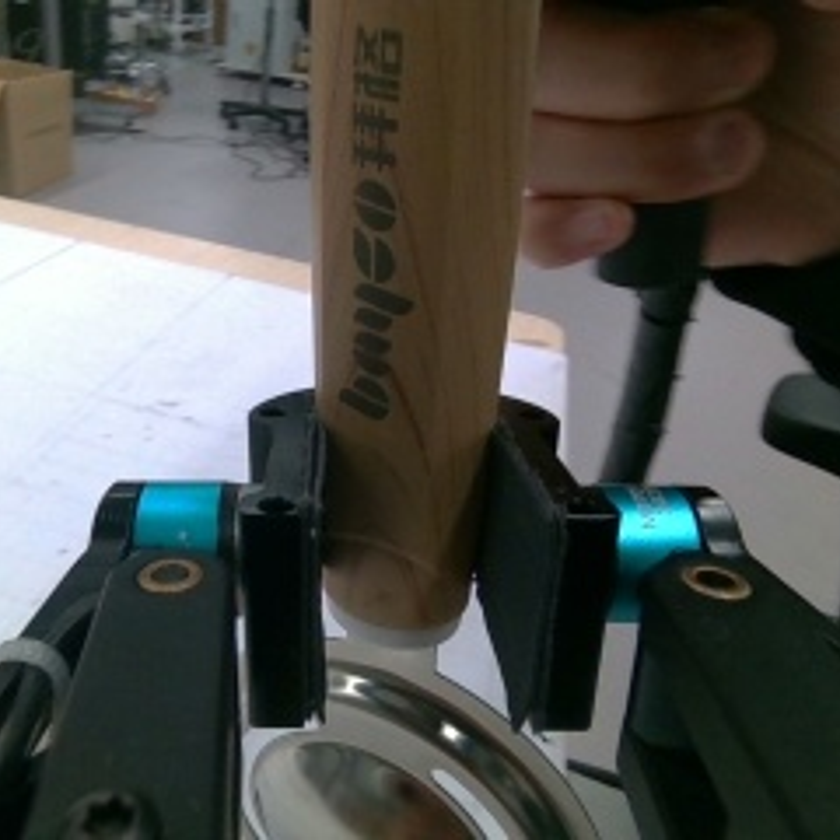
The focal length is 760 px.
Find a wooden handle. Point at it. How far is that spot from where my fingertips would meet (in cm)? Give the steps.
Where the fingertips would meet: at (387, 469), depth ≈ 11.4 cm
Wooden handle: at (421, 75), depth ≈ 7.5 cm
Ahead = object depth - fingertip depth = 7.5 - 11.4 = -3.9 cm
Right of the fingertips ≈ 0.0 cm
Down from the fingertips ≈ -4.1 cm
Distance = √(ahead² + right² + down²) = √((-3.9)² + 0.0² + (-4.1)²) = 5.7 cm
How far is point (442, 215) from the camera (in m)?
0.08
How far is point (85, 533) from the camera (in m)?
0.31
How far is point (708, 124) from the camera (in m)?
0.14
